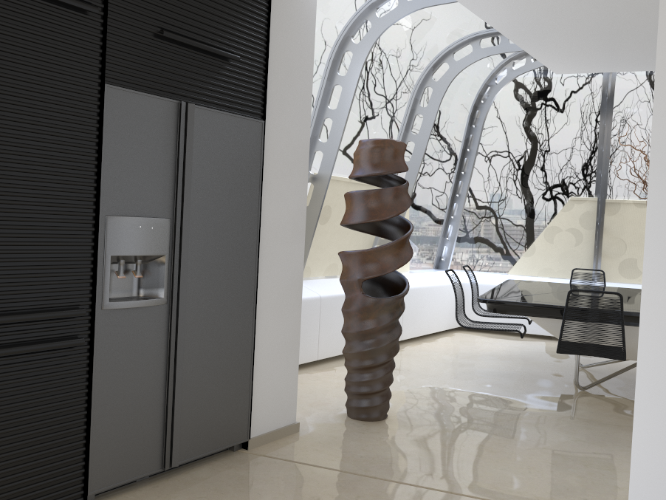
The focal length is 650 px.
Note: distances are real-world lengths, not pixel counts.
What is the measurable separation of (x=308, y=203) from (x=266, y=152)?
243cm

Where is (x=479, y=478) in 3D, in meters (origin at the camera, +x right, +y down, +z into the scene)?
(0.75, 1.17, 3.39)

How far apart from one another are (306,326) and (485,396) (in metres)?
1.58

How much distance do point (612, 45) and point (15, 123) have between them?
4.94 m

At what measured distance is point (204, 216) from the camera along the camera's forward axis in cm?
321

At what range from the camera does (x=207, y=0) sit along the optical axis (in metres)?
3.16

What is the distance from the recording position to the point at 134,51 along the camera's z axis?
2.83 meters

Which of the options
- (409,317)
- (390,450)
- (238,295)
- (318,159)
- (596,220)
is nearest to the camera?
(238,295)

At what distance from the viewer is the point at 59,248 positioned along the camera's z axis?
2593 mm

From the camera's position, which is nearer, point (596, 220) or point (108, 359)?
point (108, 359)

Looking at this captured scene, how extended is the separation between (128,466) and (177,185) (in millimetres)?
1293

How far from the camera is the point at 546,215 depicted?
830 centimetres

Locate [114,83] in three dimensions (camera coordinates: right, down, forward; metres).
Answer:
(-0.93, -0.70, 2.74)

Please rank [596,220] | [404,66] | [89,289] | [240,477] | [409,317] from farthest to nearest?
[596,220] → [409,317] → [404,66] → [240,477] → [89,289]

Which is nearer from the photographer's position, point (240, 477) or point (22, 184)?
point (22, 184)

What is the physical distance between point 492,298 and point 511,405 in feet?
2.61

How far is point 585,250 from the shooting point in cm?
821

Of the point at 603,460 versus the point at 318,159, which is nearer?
the point at 603,460

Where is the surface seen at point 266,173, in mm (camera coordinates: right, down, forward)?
(-365, -420, 3600)

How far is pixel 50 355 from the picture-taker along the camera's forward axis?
102 inches

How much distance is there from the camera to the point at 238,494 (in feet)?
9.90

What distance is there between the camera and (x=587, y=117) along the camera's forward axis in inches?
307

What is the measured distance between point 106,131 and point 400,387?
10.9ft
